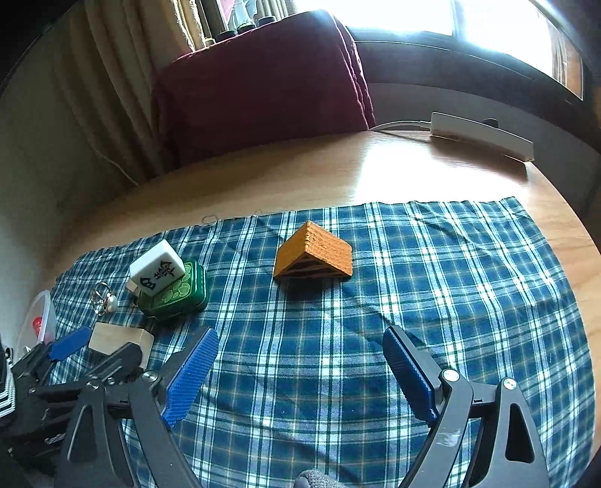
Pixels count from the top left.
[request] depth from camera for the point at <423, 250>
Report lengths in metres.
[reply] 0.170 m.
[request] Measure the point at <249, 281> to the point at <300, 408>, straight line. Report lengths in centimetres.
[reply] 10.7 cm.
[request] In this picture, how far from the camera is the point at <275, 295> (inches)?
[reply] 6.7 in.
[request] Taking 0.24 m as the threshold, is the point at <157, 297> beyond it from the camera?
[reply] No.
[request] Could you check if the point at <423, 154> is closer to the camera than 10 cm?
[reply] No.
